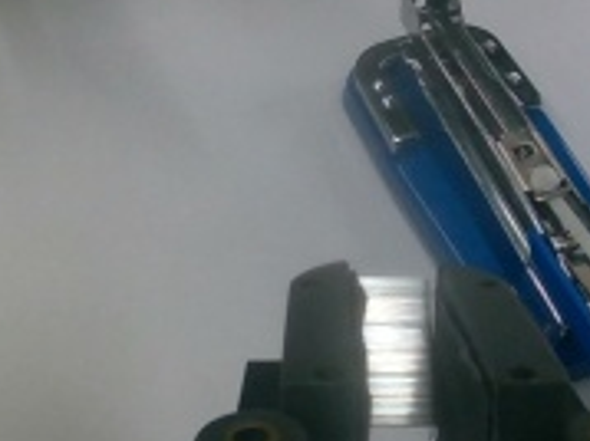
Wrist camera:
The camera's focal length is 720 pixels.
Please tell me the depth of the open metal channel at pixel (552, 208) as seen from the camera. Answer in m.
I'd say 0.186 m.
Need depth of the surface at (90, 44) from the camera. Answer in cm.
Depth: 29.4 cm.
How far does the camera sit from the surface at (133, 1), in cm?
I'd say 31.0 cm.
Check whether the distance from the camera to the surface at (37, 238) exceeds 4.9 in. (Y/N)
Y
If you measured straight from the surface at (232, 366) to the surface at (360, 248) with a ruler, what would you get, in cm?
The distance is about 5.4 cm.
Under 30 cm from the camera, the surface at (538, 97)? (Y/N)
Y
